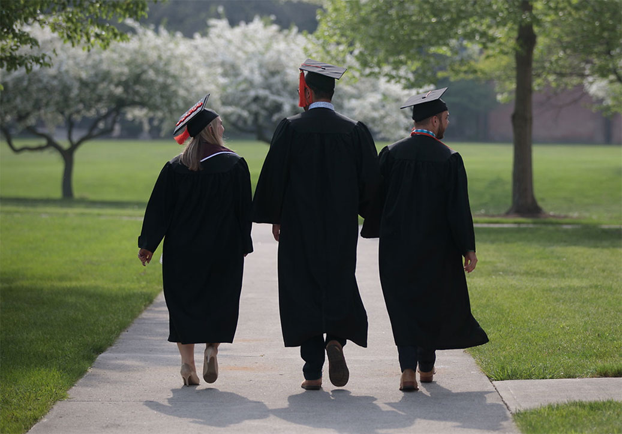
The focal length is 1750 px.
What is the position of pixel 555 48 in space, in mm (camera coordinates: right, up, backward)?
(5852, 4033, -41875)

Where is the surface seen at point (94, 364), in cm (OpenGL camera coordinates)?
(-152, -104, -1229)

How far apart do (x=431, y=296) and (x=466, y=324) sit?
0.31m

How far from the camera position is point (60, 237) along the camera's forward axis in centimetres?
3075

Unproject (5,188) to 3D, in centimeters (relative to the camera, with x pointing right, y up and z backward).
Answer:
(-1270, 118, -7250)

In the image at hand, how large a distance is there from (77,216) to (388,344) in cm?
2652

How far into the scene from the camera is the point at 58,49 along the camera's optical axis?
5741 centimetres

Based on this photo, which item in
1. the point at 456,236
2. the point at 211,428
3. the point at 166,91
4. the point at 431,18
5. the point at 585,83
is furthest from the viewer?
the point at 166,91

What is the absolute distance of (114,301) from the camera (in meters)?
17.9

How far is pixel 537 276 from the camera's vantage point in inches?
840

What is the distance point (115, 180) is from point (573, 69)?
35913 mm

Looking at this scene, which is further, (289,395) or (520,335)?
(520,335)

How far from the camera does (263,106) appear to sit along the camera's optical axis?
216 feet

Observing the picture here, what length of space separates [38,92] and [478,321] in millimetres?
42359

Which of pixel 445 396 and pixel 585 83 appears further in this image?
pixel 585 83

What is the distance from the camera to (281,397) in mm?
10539

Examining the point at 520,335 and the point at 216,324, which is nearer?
the point at 216,324

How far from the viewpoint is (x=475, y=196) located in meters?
58.9

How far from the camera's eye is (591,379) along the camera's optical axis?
10648mm

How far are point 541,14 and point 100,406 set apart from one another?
1059 inches

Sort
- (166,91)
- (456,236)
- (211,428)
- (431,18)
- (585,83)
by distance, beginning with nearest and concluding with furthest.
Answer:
(211,428), (456,236), (431,18), (585,83), (166,91)

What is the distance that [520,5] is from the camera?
3553 centimetres

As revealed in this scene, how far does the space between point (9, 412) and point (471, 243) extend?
305cm
